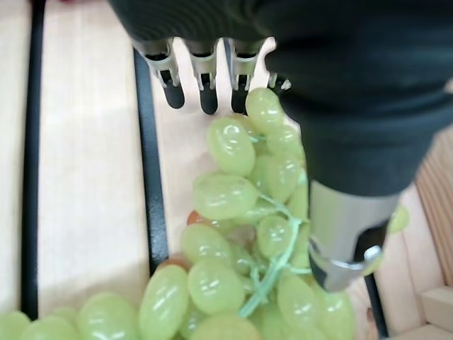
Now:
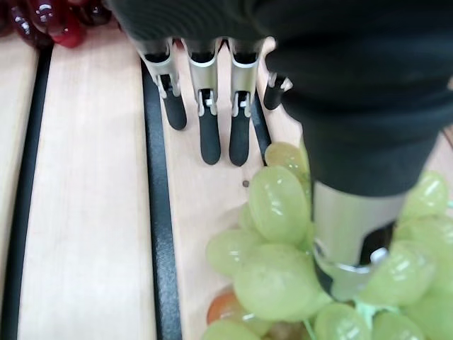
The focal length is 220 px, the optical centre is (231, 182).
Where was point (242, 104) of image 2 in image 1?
moved
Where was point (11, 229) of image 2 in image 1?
[23, 164]
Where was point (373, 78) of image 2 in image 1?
on the gripper
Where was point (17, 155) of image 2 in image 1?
[22, 100]
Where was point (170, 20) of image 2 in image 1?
on the gripper
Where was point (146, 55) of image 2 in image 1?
on the gripper
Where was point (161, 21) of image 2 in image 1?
on the gripper
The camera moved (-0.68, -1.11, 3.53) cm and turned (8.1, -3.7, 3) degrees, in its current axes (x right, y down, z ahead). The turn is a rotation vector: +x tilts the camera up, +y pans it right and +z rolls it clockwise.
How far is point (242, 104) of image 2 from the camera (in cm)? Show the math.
Same point in image 1: it moved, so can't triangulate
Depth ~ 13.0 cm
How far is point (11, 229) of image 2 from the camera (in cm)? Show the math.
Same point in image 1: (23, 164)
Lens distortion: small
Corrected for the turn = (23, 164) rotated by (-8.1, 3.7, -3) degrees = (48, 205)
Shift in x = 48 - 11 = 37 px
Pixels from centre = 48 - 231 = -183 px
Depth = (focal length * move right - pixels from centre * move ahead) / shift = (220 * (-0.68) - (-183) * 3.53) / 37 = (-149.6 - (-645.99)) / 37 = 496.39 / 37 = 13.4 cm
